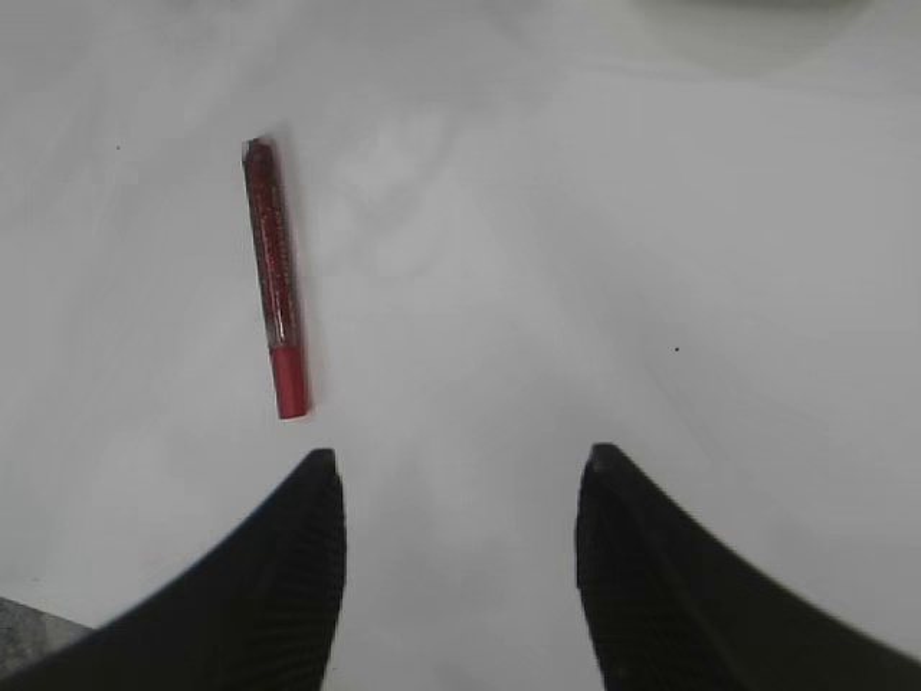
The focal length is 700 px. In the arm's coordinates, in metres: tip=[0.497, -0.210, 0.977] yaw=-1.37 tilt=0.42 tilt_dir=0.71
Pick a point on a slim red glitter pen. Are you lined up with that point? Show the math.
Slim red glitter pen: at (261, 161)
Spot straight below the gripper: (543, 350)
Gap right in the image ≈ -0.129 m
Gap up in the image ≈ 0.084 m
Image right, in the arm's axes = (cos(yaw), sin(yaw)) = (cos(-1.37), sin(-1.37)) = (0.199, -0.980)
Image up, in the arm's axes = (-sin(yaw), cos(yaw)) = (0.980, 0.199)
Move = gap right × image right + gap up × image up = -0.129 × (0.199, -0.980) + 0.084 × (0.980, 0.199) = (0.057, 0.143) m
Target = tip + move = (0.497, -0.210) + (0.057, 0.143) = (0.554, -0.067) m
Distance to move = √(0.057² + 0.143²) = 0.154 m
Lined up (within 0.02 m)? 0.154 ≥ 0.02, so no
